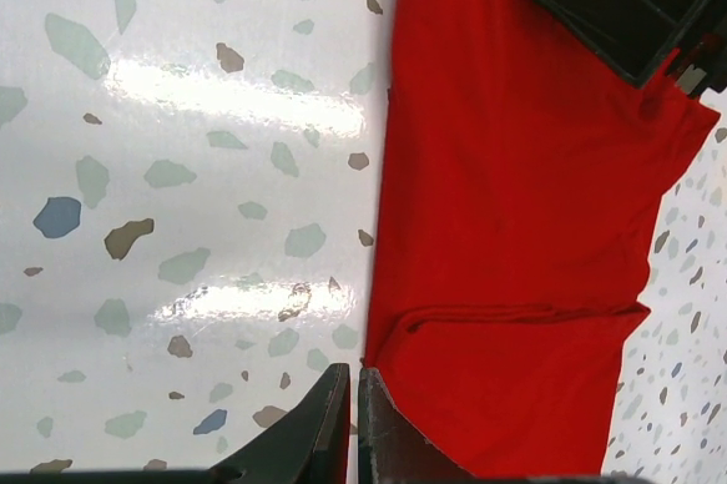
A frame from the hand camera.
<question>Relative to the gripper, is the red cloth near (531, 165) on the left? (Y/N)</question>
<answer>N</answer>
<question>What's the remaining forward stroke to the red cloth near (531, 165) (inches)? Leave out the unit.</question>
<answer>5.6</answer>
